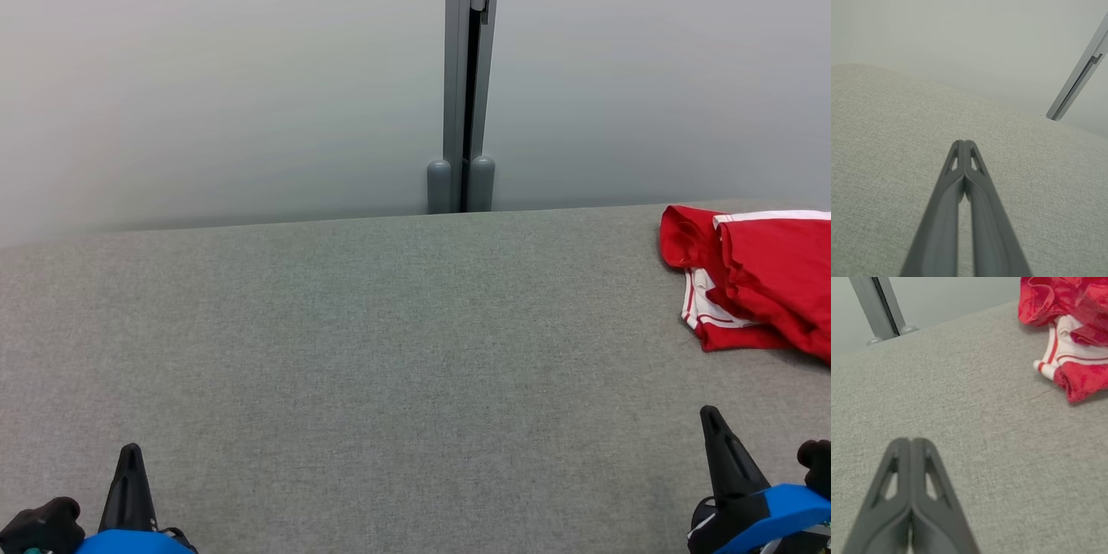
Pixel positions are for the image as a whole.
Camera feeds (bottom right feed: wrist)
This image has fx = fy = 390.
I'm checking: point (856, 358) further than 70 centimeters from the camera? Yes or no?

no

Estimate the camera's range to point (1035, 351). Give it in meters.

0.321 meters

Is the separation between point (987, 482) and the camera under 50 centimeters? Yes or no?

yes

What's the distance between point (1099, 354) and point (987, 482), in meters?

0.126 meters

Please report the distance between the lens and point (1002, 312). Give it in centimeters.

41.2 centimeters

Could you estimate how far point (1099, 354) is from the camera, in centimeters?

28.2 centimeters

